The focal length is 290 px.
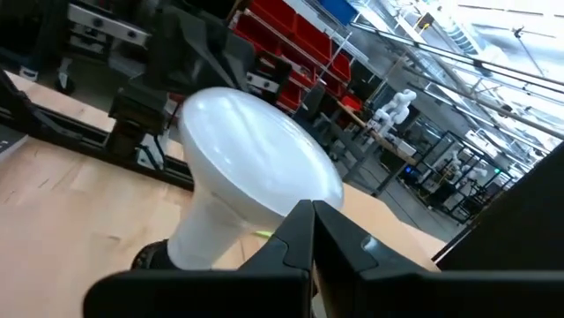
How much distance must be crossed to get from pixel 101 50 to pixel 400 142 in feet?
10.765

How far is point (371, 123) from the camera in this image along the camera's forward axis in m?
3.090

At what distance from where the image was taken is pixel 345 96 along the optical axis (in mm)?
3884

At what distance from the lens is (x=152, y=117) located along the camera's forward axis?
1.610 ft

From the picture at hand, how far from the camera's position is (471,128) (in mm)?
5065

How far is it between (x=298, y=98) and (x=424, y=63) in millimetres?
2752

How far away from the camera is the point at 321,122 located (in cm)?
388.7

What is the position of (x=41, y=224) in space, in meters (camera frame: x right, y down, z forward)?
(-0.307, 0.083, 0.352)

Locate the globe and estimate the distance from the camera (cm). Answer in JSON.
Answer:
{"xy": [256, 151], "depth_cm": 13.2}

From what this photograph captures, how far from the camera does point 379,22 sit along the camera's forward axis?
421.4cm

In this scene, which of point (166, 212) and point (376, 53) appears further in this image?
point (376, 53)

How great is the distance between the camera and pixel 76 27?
0.192 meters

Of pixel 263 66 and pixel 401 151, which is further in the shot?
pixel 401 151

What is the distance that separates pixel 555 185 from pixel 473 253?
0.356m

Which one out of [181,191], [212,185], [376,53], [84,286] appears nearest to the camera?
[212,185]

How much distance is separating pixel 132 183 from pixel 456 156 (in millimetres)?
5801

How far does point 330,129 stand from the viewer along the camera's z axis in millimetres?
3900

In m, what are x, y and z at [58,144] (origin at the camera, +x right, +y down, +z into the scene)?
(-0.378, -0.025, 0.466)
